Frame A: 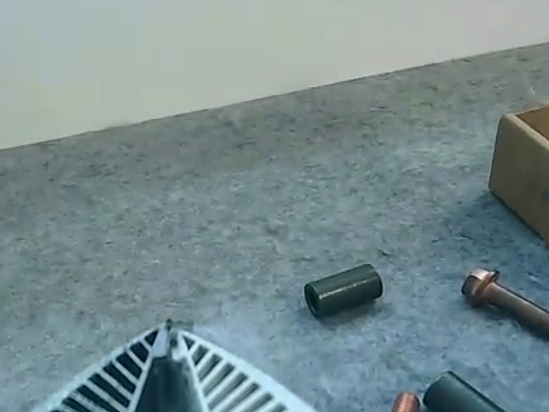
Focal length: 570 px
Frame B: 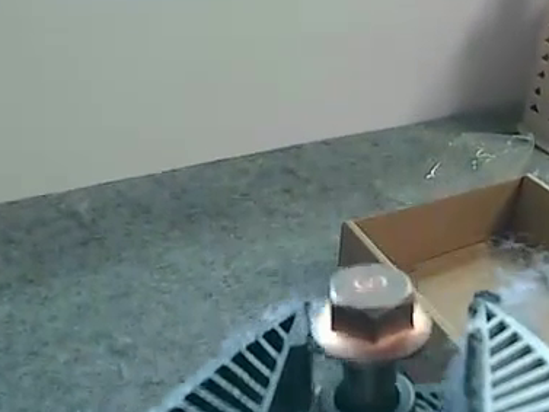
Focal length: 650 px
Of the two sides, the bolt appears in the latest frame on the right.
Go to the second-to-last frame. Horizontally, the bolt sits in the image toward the right.
